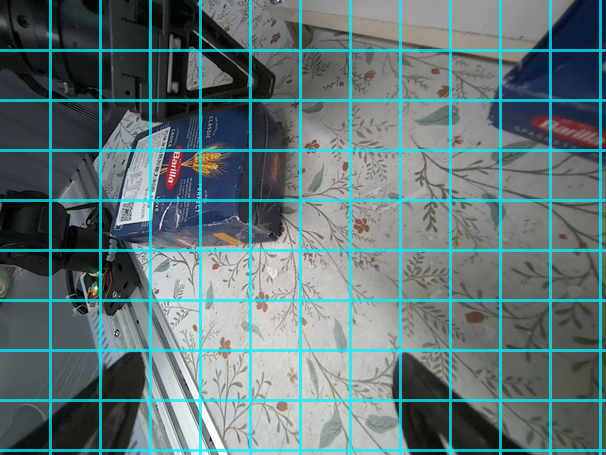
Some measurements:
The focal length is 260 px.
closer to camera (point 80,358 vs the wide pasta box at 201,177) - The wide pasta box at 201,177.
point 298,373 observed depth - 0.23 m.
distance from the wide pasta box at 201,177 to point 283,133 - 0.12 m.
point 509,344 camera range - 0.19 m.
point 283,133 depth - 0.31 m.
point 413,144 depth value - 0.25 m.
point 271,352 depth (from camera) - 0.25 m.
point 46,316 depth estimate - 0.42 m.
